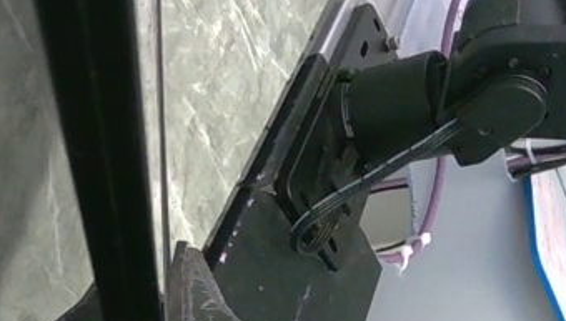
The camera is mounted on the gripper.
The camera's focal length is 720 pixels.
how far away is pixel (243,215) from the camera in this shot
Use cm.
35.6
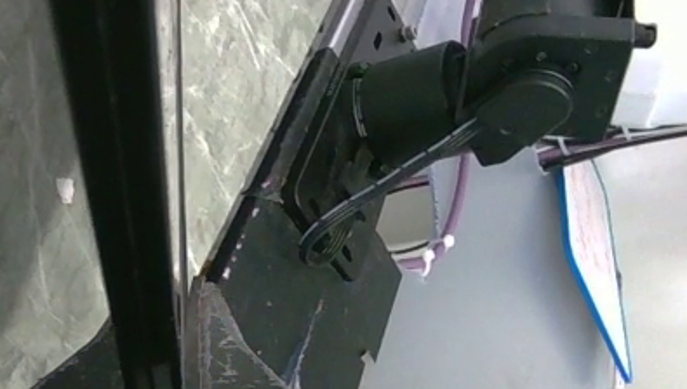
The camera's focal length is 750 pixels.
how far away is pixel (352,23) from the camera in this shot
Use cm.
46.8
